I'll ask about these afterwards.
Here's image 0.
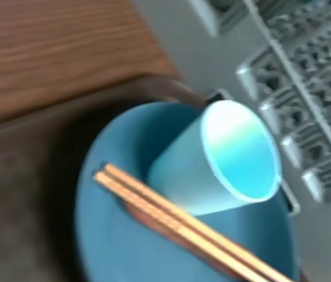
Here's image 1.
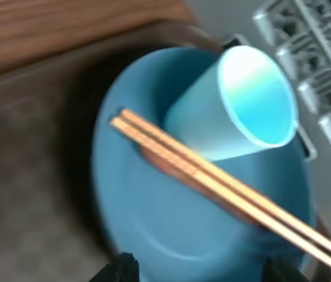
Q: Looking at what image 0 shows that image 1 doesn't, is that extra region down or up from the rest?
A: Up
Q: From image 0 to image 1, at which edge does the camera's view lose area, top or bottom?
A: Top
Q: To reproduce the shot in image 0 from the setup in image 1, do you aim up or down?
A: Up
